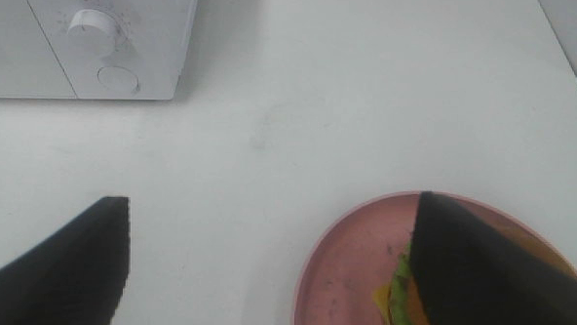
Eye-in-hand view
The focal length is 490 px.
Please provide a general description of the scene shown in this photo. The photo shows a pale, mostly empty tabletop seen from above, with two dark, blurred gripper fingers at the lower edge. A grey object with rounded features stands at the upper left, and a round dish and some colourful items are partly visible at the lower right.
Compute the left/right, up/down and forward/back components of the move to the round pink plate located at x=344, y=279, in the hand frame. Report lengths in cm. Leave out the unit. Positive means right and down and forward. +5.9, +18.0, +19.0
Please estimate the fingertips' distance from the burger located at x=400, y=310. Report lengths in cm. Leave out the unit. 21.4
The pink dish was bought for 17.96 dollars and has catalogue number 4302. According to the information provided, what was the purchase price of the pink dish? 17.96 dollars
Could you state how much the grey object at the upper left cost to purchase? The purchase price of the grey object cannot be determined from the photo.
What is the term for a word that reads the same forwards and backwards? Such a word is called a palindrome.
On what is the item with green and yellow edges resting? On a pink plate
